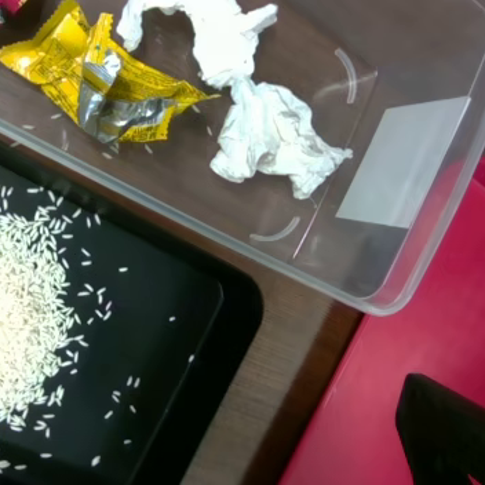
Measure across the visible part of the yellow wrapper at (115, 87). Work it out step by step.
Real size ≈ 8.9 cm
Opposite edges: (42, 27), (167, 130)
Apparent size = √((167 − 42)² + (130 − 27)²) = 162 px
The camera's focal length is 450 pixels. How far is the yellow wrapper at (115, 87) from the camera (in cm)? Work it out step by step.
Distance from the camera = focal length × real size / apparent size = 450 × 8.9 / 162 = 24.7 cm
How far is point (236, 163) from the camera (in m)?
0.271
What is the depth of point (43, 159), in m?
0.250
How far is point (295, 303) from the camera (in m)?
0.318
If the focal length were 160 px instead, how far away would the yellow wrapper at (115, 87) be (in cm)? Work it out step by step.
Distance from the camera = focal length × real size / apparent size = 160 × 8.9 / 162 = 8.8 cm
